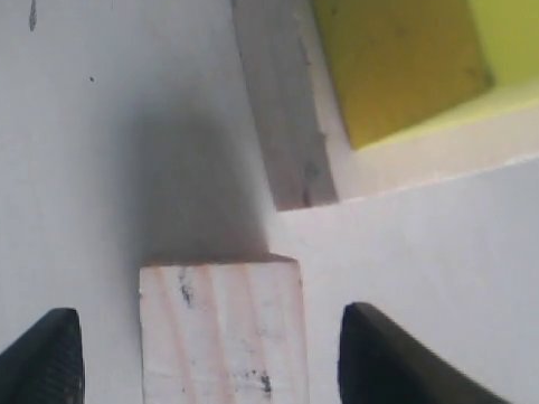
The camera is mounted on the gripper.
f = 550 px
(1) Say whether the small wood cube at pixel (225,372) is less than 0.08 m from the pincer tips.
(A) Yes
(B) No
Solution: (A)
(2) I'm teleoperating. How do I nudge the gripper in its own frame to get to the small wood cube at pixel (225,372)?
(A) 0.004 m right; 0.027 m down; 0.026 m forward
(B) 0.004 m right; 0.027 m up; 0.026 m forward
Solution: (A)
